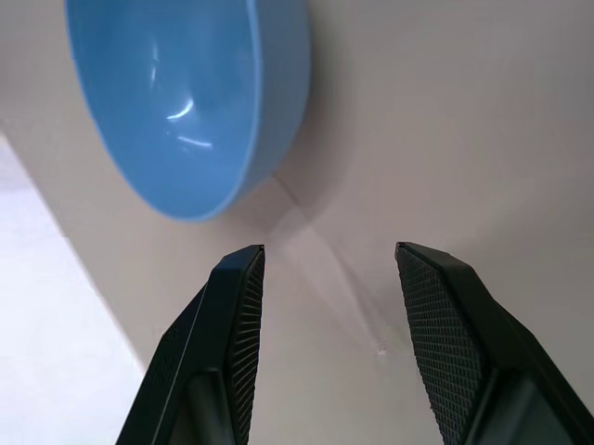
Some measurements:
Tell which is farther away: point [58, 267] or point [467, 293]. point [58, 267]
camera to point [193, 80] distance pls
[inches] 8.8
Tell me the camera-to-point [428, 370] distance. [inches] 3.2
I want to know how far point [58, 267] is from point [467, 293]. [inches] 25.7
